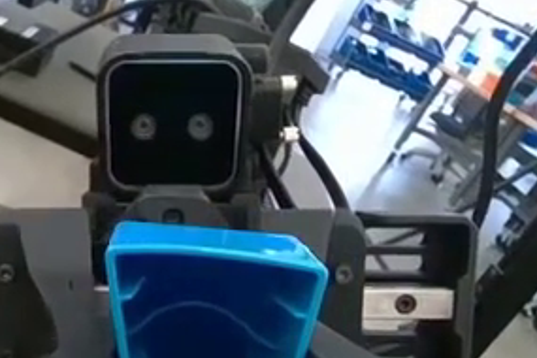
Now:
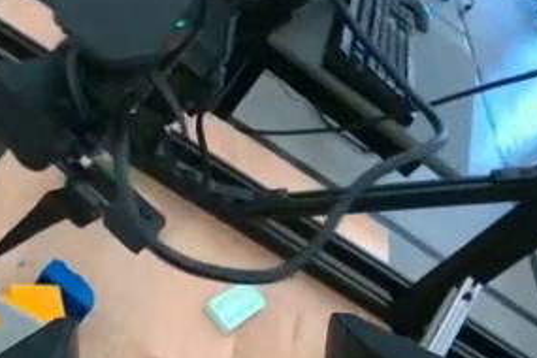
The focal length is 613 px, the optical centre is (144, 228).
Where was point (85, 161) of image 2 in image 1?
out of view
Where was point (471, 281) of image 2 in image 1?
out of view
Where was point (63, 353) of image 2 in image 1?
on the gripper
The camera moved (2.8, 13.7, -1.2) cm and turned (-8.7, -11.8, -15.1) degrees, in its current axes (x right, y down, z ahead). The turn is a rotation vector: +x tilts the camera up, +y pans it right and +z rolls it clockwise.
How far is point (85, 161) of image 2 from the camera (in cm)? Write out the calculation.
Match in image 1: out of view, so can't triangulate
Estimated depth ≈ 35.5 cm
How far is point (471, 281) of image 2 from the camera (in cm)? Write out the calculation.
Match in image 1: out of view, so can't triangulate
Estimated depth ≈ 62.2 cm
